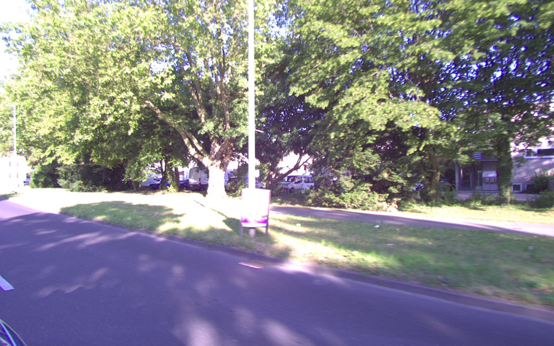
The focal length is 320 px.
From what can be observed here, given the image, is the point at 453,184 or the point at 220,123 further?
the point at 220,123

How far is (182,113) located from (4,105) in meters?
20.8

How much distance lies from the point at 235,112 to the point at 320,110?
6.63 m

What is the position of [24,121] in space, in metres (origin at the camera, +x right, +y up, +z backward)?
(-25.68, 5.10, -31.61)

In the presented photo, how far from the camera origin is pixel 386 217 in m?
10.6

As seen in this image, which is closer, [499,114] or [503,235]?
[503,235]

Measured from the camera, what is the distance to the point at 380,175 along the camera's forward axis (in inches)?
623

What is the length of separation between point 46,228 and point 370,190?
43.4 ft

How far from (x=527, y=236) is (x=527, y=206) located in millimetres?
9377

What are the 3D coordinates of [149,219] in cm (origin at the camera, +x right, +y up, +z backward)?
(-405, -143, -1005)

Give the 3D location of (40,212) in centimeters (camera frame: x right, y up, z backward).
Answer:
(-1067, -172, -1406)

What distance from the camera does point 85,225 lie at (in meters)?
10.1

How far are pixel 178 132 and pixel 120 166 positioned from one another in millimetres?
15235

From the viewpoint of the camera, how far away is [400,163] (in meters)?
14.6

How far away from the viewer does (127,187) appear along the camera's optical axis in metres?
37.9

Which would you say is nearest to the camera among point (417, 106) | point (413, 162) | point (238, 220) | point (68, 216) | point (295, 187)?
point (238, 220)

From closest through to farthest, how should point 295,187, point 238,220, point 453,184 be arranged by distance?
point 238,220, point 453,184, point 295,187

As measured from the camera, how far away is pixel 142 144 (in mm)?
27773

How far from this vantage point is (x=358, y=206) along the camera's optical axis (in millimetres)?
15670

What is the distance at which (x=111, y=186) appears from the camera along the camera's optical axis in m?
36.2

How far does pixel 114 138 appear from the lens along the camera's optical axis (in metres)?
28.1

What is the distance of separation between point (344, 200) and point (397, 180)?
14.6 ft

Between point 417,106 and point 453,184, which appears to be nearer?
point 417,106
